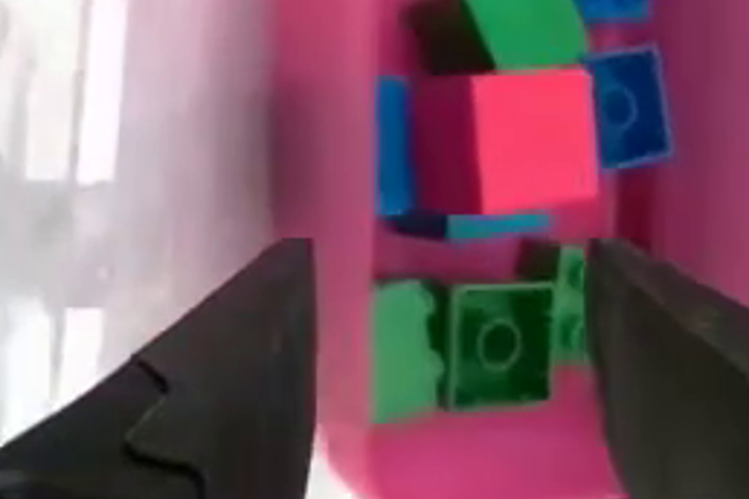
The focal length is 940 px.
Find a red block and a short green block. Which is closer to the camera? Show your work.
Red block: pixel (503, 129), depth ≈ 20.2 cm
Short green block: pixel (404, 364), depth ≈ 22.8 cm
Depths: 20.2 < 22.8
Closer to the camera: red block
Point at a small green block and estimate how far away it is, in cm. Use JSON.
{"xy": [529, 21], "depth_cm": 23.6}
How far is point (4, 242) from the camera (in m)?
0.214
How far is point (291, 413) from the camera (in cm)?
8.6
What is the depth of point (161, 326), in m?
0.229
